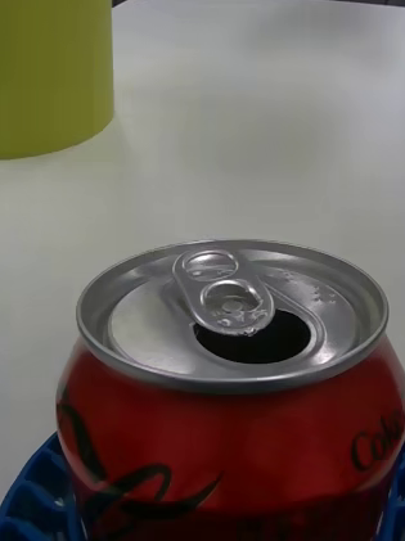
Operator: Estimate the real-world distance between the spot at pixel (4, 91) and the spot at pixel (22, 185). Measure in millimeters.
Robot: Around 66 mm
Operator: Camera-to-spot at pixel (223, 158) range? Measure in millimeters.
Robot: Around 395 mm
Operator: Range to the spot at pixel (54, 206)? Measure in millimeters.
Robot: Around 345 mm
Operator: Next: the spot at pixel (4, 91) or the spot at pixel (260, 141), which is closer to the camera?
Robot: The spot at pixel (4, 91)
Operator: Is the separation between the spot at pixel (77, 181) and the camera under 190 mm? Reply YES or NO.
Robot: NO
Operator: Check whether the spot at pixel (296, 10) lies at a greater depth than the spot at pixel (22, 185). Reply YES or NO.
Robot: YES
